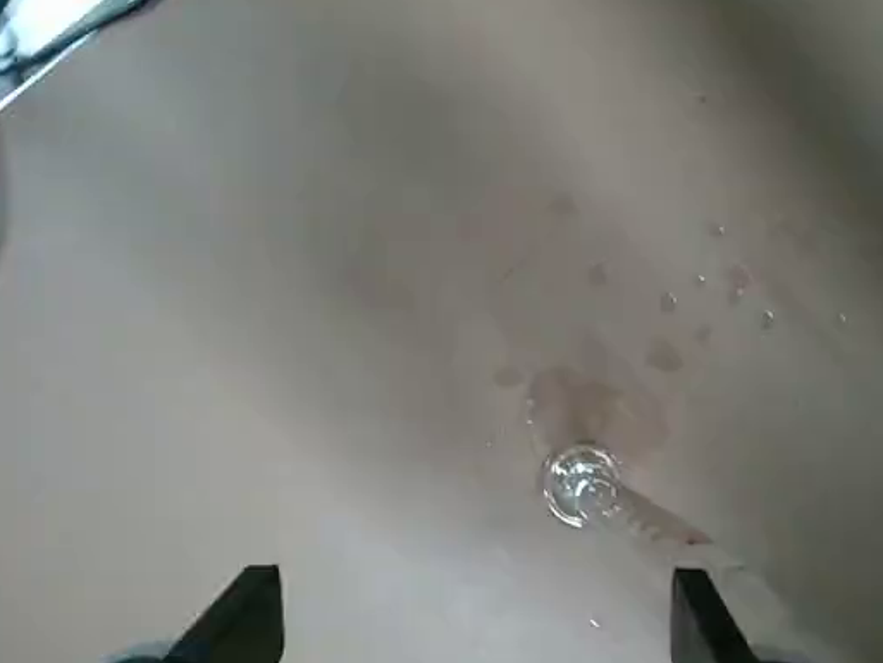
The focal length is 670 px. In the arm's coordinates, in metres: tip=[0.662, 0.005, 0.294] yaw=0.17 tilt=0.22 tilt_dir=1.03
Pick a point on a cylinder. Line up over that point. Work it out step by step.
Cylinder: at (582, 483)
Going straight down, the gripper lands at: (446, 455)
Error right in the picture ≈ 0.094 m
Error up in the picture ≈ -0.020 m
Picture right, in the arm's axes = (cos(yaw), sin(yaw)) = (cos(0.17), sin(0.17)) = (0.986, 0.169)
Picture up, in the arm's axes = (-sin(yaw), cos(yaw)) = (-0.169, 0.986)
Move = error right * picture right + error up * picture up = 0.094 * (0.986, 0.169) + (-0.020) * (-0.169, 0.986) = (0.096, -0.004) m
Goal = tip + move = (0.662, 0.005) + (0.096, -0.004) = (0.758, 0.001) m
Distance to move = sqrt(0.096^2 + (-0.004)^2) = 0.096 m
Lined up before the move (within 0.02 m)? 0.096 >= 0.02, so no
